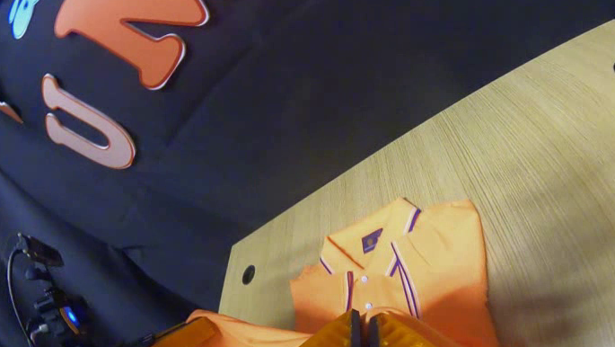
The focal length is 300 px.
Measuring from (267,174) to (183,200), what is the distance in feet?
0.812

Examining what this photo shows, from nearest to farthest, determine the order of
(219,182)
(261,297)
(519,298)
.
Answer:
(519,298) < (261,297) < (219,182)

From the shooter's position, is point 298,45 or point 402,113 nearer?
point 298,45

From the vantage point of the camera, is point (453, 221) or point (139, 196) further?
point (139, 196)

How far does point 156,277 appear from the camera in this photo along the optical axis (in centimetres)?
77.5

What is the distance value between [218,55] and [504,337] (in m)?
0.512

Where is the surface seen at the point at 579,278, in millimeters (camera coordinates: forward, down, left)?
(149, 100, -231)

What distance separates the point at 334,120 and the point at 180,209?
1.573 ft

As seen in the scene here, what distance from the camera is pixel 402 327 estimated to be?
113 mm

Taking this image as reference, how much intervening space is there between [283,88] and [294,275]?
0.354 m

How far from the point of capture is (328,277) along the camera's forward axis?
0.402 m

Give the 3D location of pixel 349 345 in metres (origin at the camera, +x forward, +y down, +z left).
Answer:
(0.105, 0.085, -0.016)

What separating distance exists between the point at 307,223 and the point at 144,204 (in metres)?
0.453

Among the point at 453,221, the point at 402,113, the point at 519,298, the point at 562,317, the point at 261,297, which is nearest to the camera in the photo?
the point at 562,317

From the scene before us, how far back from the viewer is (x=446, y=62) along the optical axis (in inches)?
14.53

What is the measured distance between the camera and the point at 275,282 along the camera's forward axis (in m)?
0.512

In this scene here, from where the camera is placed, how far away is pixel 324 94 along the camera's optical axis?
433mm

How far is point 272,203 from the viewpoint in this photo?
664mm

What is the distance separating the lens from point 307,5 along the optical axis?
315mm

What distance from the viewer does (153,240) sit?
0.796 metres

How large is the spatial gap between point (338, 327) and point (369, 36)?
1.250 feet

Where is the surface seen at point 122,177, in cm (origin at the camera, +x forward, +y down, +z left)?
(59.7, 0.1, 45.2)
